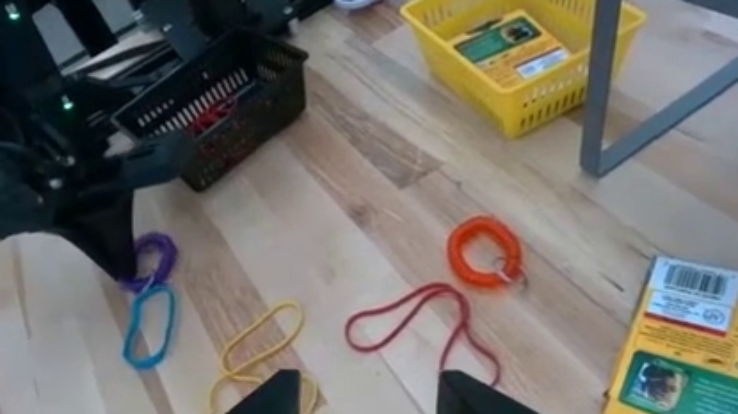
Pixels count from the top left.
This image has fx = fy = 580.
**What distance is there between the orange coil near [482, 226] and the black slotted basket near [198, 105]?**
12.4 in

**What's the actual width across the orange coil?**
1.8 in

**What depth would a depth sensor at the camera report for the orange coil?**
15.4 in

